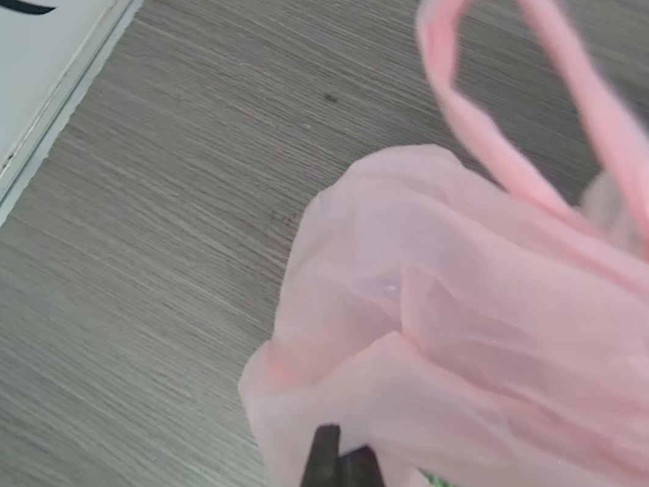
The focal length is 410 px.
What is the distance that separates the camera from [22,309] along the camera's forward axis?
250mm

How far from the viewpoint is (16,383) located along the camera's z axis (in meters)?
0.244

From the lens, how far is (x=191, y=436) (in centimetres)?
23.4

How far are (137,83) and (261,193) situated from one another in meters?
0.112

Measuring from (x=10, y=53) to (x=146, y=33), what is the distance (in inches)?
3.98

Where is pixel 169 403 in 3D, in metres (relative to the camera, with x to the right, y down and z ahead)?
(-0.086, 0.083, 0.237)

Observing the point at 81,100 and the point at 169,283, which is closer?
the point at 169,283

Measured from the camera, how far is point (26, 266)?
0.255m

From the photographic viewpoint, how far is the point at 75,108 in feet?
0.886

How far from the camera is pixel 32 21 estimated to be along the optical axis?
292 millimetres

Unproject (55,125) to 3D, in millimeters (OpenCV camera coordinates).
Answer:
(-180, -75, 276)

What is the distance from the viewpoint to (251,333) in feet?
0.791

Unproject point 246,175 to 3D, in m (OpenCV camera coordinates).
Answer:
(-0.048, -0.041, 0.257)

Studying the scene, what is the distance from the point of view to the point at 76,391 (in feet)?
0.792

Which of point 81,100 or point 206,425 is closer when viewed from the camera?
point 206,425

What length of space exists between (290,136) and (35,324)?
185mm

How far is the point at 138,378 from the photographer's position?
0.241 m

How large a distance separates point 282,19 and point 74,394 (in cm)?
25.2

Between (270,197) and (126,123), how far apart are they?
10.7cm

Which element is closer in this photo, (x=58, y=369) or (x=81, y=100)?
(x=58, y=369)

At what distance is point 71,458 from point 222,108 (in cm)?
20.8
